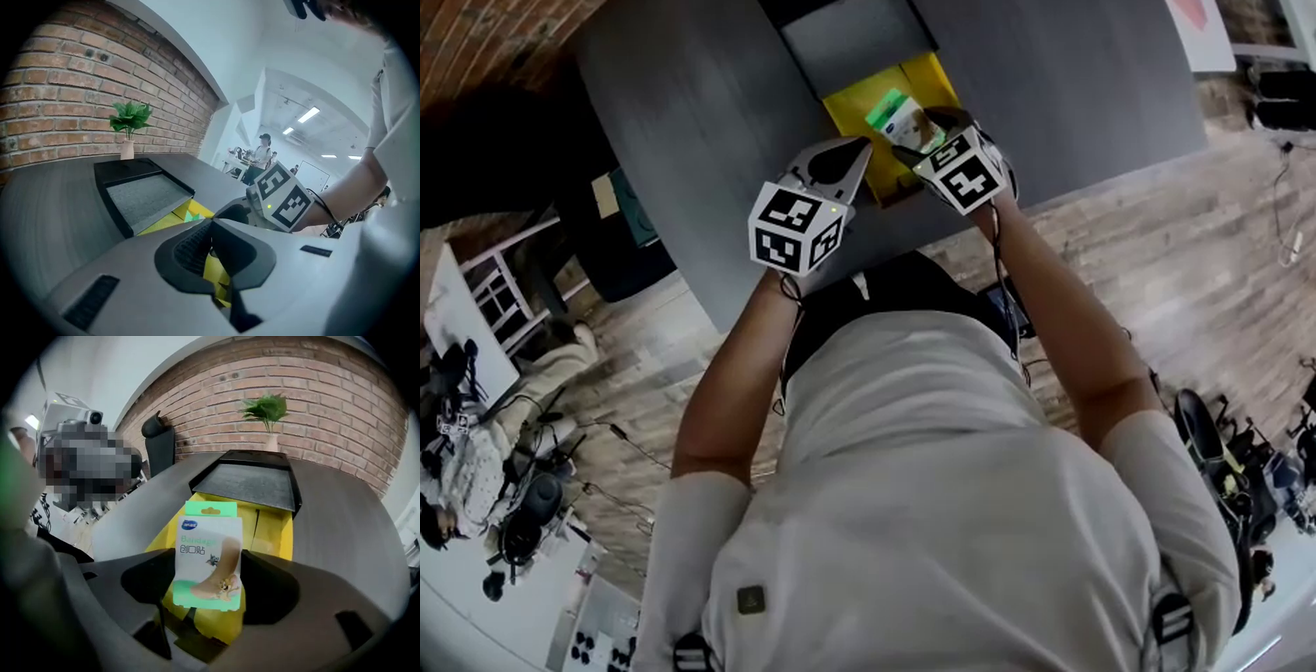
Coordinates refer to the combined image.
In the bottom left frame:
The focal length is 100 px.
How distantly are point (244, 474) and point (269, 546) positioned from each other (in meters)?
0.17

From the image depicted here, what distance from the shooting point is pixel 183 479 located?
412 millimetres

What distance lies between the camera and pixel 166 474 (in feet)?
1.66

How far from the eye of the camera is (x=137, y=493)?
0.41 metres

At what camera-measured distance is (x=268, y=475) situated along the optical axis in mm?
207

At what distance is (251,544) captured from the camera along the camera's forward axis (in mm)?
160

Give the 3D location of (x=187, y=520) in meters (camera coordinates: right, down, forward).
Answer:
(-0.024, 0.018, 0.097)

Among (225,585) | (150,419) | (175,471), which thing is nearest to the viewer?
(225,585)

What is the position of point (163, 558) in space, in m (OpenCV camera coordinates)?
(-0.036, 0.043, 0.065)

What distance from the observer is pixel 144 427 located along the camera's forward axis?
0.65 metres

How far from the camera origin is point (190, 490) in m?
0.34

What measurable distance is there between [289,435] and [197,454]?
60.1cm

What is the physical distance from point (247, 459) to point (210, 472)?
0.12m

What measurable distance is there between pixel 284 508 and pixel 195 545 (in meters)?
0.14

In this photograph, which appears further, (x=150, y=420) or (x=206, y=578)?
(x=150, y=420)

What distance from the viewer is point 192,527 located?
0.308 feet

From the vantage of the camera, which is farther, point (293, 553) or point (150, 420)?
point (150, 420)
